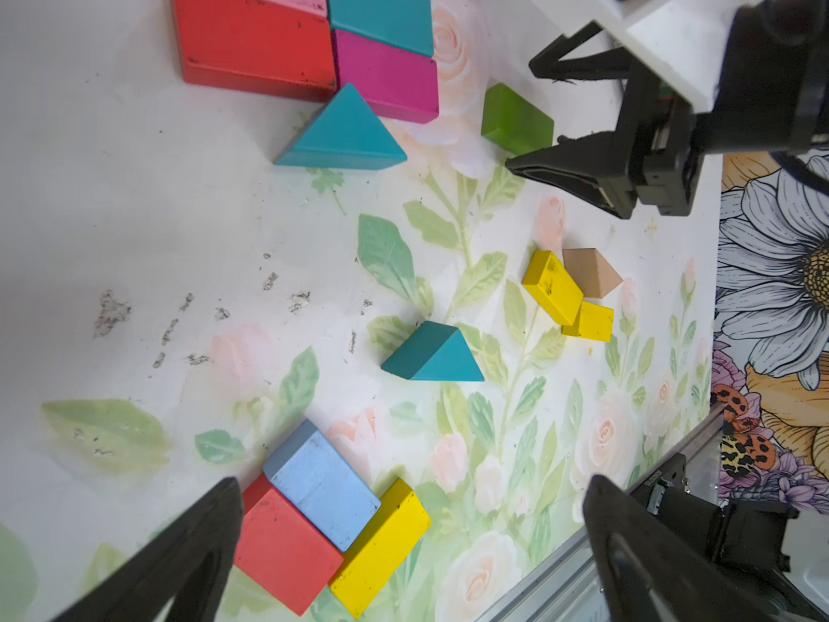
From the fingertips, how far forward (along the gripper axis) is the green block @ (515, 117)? 20.2 cm
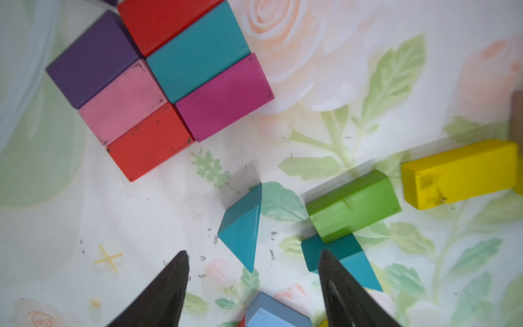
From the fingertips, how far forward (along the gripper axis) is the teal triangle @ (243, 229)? 3.0 cm
